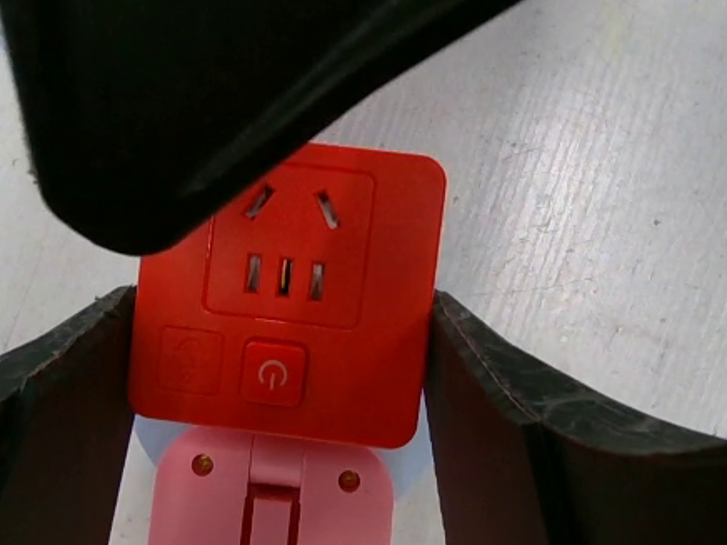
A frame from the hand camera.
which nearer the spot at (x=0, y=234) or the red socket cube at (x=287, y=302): red socket cube at (x=287, y=302)
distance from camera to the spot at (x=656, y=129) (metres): 0.225
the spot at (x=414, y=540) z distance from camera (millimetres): 228
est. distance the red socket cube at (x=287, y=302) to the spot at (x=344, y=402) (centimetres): 2.2
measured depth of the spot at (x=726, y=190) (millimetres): 227
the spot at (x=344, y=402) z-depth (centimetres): 13.0
